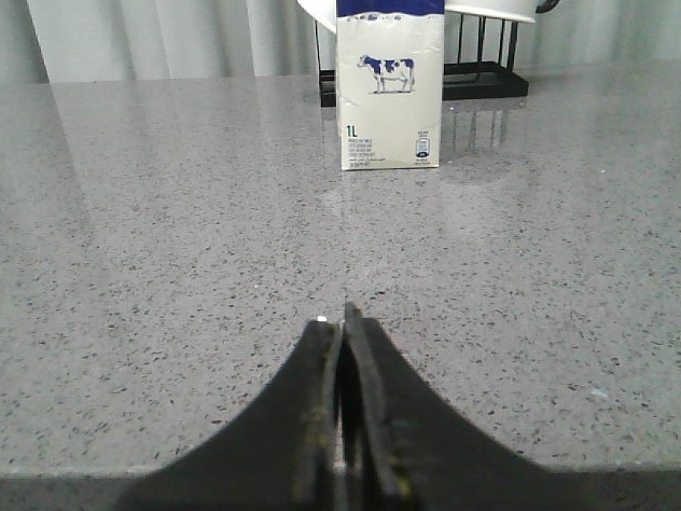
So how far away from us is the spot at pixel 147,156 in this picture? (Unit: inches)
17.6
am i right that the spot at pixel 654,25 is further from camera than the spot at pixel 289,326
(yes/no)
yes
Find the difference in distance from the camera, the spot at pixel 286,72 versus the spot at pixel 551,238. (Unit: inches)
17.2
